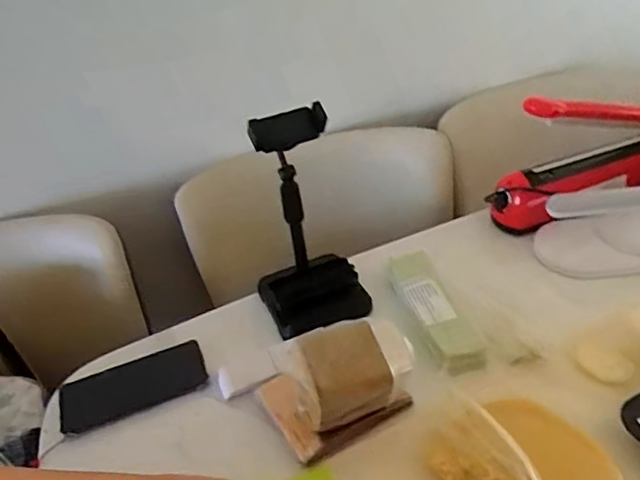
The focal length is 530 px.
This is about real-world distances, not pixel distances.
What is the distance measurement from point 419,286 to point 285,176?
0.21 metres

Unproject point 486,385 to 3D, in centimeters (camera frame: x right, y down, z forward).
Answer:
(18.2, 15.9, 56.3)

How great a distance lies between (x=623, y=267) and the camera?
69.6 centimetres

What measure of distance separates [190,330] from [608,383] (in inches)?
19.06

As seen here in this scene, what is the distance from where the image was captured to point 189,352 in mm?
640

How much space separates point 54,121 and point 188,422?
735 mm

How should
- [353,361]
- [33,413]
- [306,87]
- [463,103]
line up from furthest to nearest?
[463,103], [306,87], [33,413], [353,361]

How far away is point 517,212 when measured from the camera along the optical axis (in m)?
0.75

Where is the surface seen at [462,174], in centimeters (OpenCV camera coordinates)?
(28.1, -12.9, 104.5)

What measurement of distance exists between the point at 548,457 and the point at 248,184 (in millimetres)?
533

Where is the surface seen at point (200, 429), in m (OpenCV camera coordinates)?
(-0.131, 0.207, 0.571)

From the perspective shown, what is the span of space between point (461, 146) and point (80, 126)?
0.73 m

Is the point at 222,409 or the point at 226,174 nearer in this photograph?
the point at 222,409

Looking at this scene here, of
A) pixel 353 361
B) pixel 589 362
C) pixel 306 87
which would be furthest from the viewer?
pixel 306 87

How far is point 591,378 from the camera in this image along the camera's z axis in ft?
1.78

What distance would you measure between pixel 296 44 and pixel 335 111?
22.2 cm

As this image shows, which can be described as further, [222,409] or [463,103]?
[463,103]

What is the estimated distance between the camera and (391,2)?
73.7cm

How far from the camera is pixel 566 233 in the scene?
0.74 metres

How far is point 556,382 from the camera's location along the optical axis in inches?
21.55

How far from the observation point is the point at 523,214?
748mm

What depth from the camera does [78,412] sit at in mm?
608

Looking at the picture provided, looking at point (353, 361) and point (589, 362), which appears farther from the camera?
point (589, 362)
